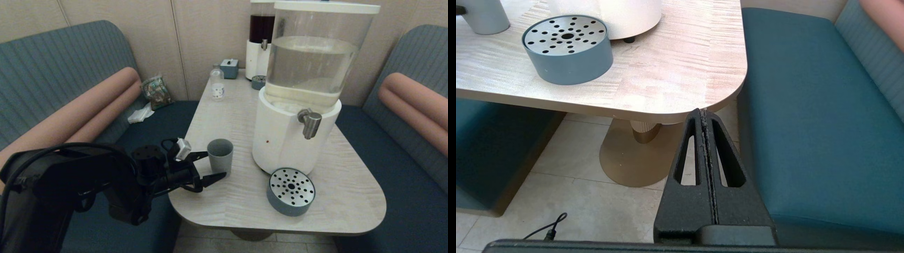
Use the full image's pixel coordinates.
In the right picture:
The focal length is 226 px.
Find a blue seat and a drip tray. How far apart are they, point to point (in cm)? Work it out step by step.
Blue seat: at (805, 123), depth ≈ 67.5 cm
Drip tray: at (567, 49), depth ≈ 31.2 cm
Difference in the image plane ≈ 54.4 cm
Depth difference = 67.5 - 31.2 = 36.3 cm
Total distance = √(difference in the image plane² + depth difference²) = √(54.4² + 36.3²) = 65.4 cm
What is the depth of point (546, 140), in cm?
107.4
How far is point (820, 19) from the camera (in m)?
1.121
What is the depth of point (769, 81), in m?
0.800
